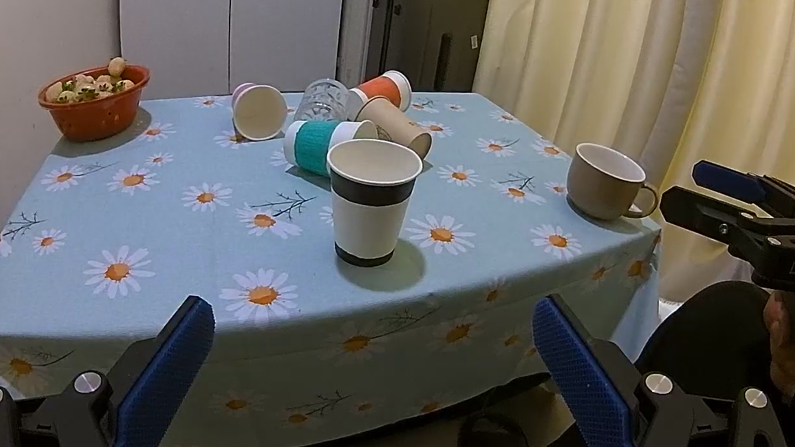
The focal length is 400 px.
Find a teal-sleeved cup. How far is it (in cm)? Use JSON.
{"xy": [307, 140], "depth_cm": 43.0}
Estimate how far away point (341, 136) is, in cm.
41.1
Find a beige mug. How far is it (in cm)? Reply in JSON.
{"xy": [605, 180], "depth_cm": 41.0}
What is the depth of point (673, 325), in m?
0.238
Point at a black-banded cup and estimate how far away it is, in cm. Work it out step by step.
Position in the image: (375, 174)
Endpoints: (374, 139), (374, 266)
Apparent size = 266 - 139 = 127 px
True size ~ 10.7 cm
Distance from the camera = focal length * true size / apparent size = 400 * 10.7 / 127 = 33.7 cm
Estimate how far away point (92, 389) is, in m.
0.060
